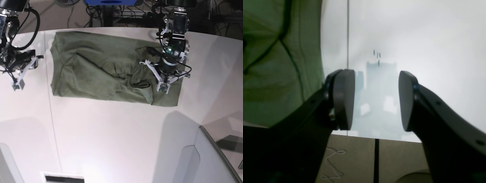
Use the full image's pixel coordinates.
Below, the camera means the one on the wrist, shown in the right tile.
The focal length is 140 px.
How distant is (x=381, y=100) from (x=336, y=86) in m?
0.101

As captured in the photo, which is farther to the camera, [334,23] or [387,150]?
[387,150]

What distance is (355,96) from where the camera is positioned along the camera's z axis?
0.181 m

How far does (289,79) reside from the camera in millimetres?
181

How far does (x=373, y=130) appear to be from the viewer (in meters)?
0.201

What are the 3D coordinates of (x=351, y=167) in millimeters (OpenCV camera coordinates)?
(-106, 619, 1146)

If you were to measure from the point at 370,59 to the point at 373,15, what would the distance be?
0.045 m

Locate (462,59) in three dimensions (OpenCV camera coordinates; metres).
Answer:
(0.113, -0.037, 0.151)

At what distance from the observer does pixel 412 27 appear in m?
0.143

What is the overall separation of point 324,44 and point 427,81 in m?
0.129

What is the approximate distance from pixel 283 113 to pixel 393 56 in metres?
0.168

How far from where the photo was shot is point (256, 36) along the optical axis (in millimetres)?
163

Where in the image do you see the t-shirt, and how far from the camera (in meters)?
[263,76], 0.182 meters

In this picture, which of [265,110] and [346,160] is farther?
[346,160]

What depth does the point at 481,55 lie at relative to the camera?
14.7 centimetres

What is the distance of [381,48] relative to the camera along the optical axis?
155mm

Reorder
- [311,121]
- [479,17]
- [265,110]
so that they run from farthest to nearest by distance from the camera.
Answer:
[265,110], [479,17], [311,121]

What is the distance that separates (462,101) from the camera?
0.171 meters
